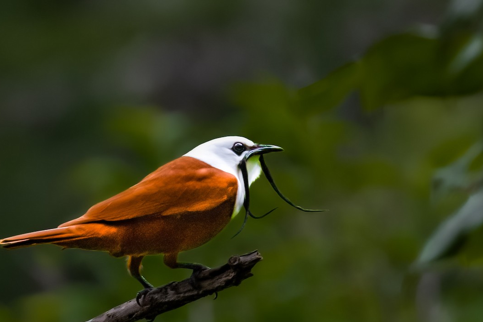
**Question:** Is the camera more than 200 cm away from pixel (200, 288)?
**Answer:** no

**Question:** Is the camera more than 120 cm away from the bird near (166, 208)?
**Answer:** no

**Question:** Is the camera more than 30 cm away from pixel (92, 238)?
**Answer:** yes

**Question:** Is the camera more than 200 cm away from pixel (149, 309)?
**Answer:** no

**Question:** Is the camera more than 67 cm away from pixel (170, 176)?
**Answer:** yes

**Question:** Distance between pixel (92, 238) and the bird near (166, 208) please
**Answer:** About 7.1 cm apart.

